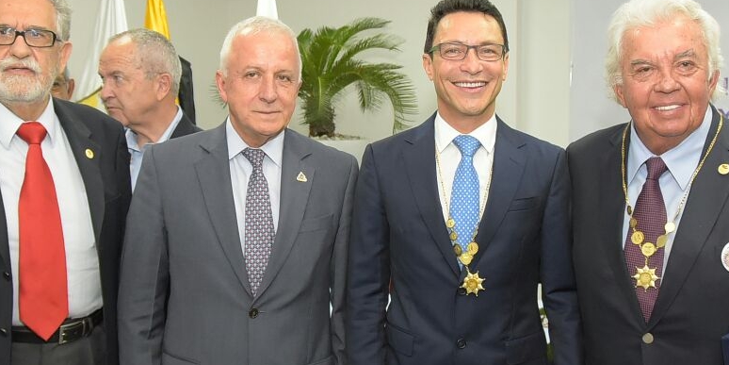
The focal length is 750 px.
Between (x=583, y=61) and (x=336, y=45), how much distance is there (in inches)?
84.7

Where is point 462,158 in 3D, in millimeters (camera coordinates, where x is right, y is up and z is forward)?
(271, 64, 2071)

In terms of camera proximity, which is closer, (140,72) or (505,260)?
(505,260)

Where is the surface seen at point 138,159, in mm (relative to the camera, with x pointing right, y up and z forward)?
(-961, 96, 3216)

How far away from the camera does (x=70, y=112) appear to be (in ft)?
7.36

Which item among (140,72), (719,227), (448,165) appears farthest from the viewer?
(140,72)

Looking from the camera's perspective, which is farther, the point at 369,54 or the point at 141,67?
the point at 369,54

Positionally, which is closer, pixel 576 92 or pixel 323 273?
pixel 323 273

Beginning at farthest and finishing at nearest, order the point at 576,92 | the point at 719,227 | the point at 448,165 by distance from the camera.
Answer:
the point at 576,92 → the point at 448,165 → the point at 719,227

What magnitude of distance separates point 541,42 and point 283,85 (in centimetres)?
512

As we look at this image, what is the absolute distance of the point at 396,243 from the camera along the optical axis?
2.03 meters

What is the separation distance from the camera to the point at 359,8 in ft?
24.3

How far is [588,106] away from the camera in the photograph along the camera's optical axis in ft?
21.6

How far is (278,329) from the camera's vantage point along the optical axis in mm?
1939

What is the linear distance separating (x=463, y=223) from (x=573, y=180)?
1.06 ft

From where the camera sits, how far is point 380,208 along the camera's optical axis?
2052 millimetres

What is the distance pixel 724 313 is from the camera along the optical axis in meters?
1.73

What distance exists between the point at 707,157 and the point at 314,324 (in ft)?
3.52

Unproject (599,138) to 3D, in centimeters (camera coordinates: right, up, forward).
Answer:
(64, 12, 205)

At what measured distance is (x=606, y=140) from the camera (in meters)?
2.03

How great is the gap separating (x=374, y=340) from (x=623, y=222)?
71 centimetres

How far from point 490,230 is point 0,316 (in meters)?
1.28

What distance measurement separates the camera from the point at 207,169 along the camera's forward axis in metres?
2.02
